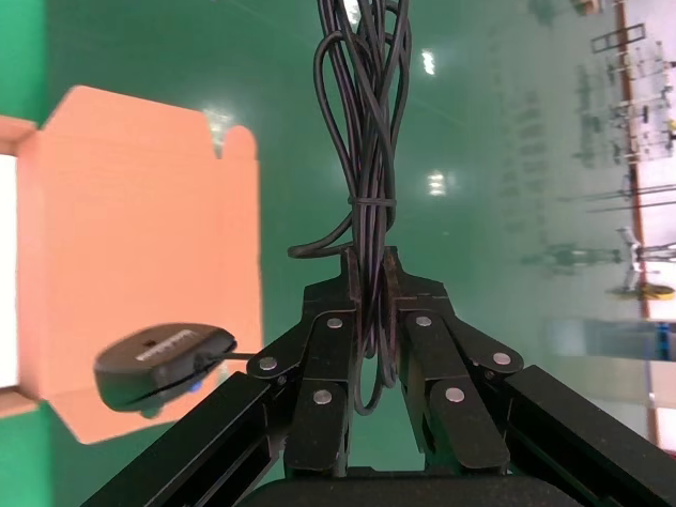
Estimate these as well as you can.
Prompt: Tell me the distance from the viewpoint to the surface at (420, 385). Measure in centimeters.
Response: 9.6 cm

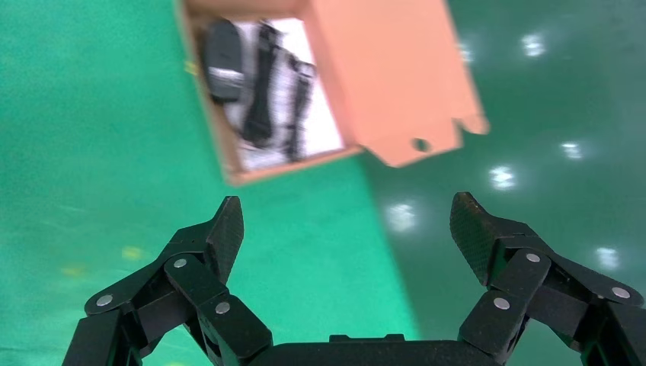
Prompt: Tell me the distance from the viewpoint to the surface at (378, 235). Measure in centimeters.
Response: 50.7 cm

